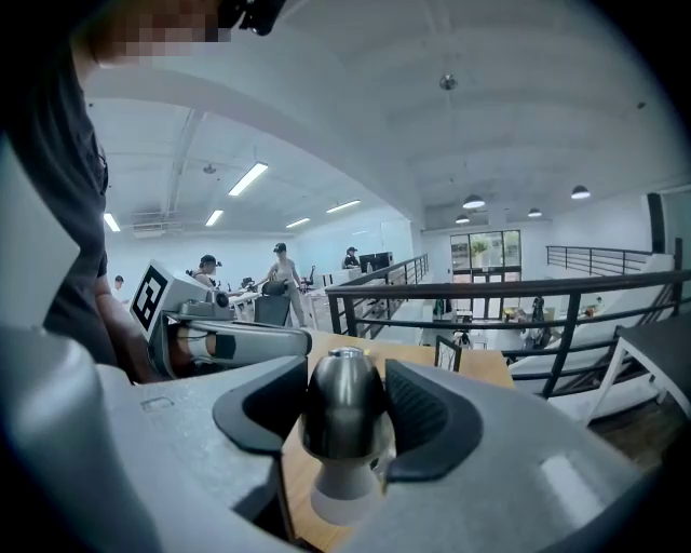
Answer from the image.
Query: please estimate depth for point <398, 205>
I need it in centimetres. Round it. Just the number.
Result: 315
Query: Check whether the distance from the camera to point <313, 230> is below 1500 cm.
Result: Yes.
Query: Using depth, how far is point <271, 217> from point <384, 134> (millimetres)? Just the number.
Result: 5599
